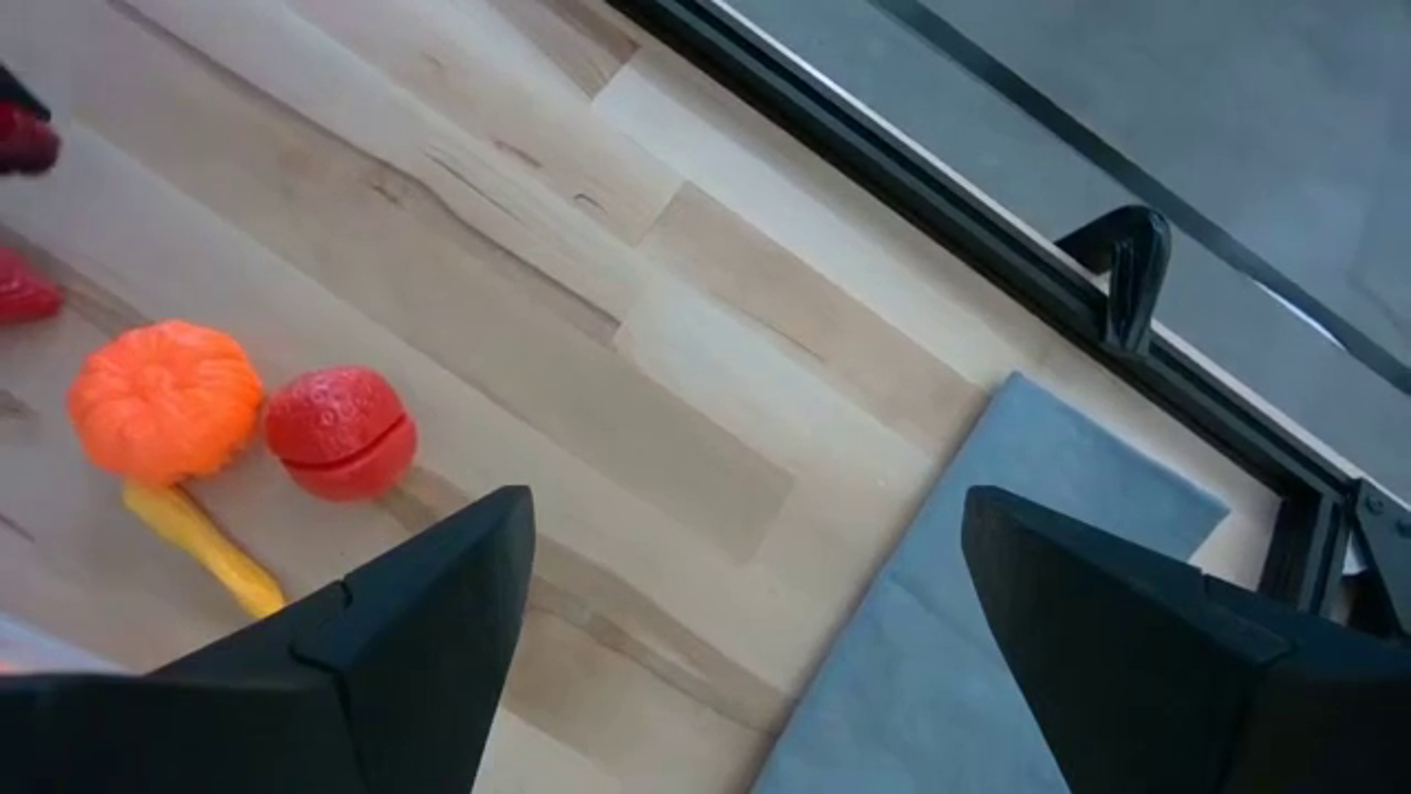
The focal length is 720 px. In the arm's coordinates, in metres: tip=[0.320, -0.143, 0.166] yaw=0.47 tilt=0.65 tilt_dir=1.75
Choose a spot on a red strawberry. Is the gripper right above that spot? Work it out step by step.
Red strawberry: pixel (36, 298)
Spot straight below the gripper: (634, 560)
Error right in the picture ≈ -0.207 m
Error up in the picture ≈ 0.082 m
Picture right, in the arm's axes = (cos(yaw), sin(yaw)) = (cos(0.47), sin(0.47)) = (0.892, 0.453)
Picture up, in the arm's axes = (-sin(yaw), cos(yaw)) = (-0.453, 0.892)
Move = error right × picture right + error up × picture up = -0.207 × (0.892, 0.453) + 0.082 × (-0.453, 0.892) = (-0.222, -0.021) m
Target = tip + move = (0.320, -0.143) + (-0.222, -0.021) = (0.098, -0.164) m
Distance to move = √((-0.222)² + (-0.021)²) = 0.223 m
Lined up (within 0.02 m)? 0.223 ≥ 0.02, so no
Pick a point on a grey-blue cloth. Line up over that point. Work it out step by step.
Grey-blue cloth: pixel (913, 720)
Spot straight below the gripper: (634, 560)
Error right in the picture ≈ 0.112 m
Error up in the picture ≈ -0.062 m
Picture right, in the arm's axes = (cos(yaw), sin(yaw)) = (cos(0.47), sin(0.47)) = (0.892, 0.453)
Picture up, in the arm's axes = (-sin(yaw), cos(yaw)) = (-0.453, 0.892)
Move = error right × picture right + error up × picture up = 0.112 × (0.892, 0.453) + (-0.062) × (-0.453, 0.892) = (0.128, -0.005) m
Target = tip + move = (0.320, -0.143) + (0.128, -0.005) = (0.448, -0.148) m
Distance to move = √(0.128² + (-0.005)²) = 0.128 m
Lined up before the move (within 0.02 m)? 0.128 ≥ 0.02, so no
